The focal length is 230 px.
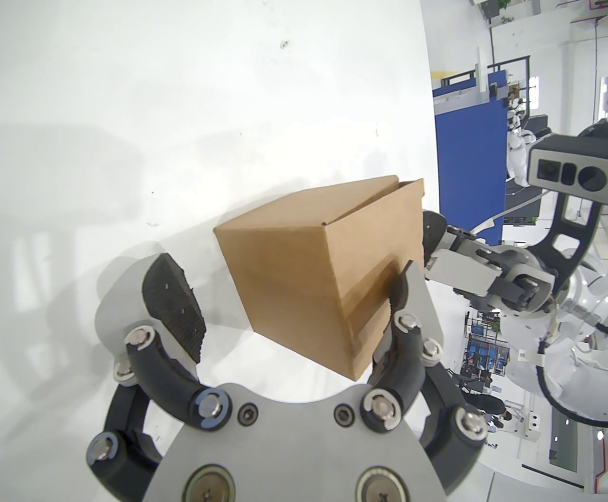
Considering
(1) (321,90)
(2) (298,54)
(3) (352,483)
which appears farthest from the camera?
(1) (321,90)

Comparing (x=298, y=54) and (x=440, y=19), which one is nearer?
(x=298, y=54)

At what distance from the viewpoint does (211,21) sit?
0.395 ft

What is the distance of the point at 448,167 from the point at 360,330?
1142mm

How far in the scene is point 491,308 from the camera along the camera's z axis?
165 millimetres

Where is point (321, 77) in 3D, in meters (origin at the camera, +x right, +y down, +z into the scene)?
(0.022, -0.159, 0.195)

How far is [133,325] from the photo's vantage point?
79mm

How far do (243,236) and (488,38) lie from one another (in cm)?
832.1

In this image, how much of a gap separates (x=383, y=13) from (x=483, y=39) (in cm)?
735.6

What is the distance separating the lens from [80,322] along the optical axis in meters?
0.091

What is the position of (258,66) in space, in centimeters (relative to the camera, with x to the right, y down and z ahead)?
(-2.5, -12.8, 14.7)

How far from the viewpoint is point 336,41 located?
0.207m

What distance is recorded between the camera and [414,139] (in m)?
0.380

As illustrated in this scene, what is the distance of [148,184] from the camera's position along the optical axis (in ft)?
0.349

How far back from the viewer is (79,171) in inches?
3.43

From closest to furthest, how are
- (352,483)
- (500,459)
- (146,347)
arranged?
(352,483) → (146,347) → (500,459)

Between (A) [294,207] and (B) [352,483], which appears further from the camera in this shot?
(A) [294,207]

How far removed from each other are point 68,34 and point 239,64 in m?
0.087

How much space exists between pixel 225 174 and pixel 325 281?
0.092 metres

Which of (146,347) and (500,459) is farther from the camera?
(500,459)

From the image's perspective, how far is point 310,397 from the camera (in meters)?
0.219

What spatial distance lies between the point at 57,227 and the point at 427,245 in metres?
0.224

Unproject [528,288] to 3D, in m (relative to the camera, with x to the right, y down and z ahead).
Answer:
(0.156, 0.021, 0.142)
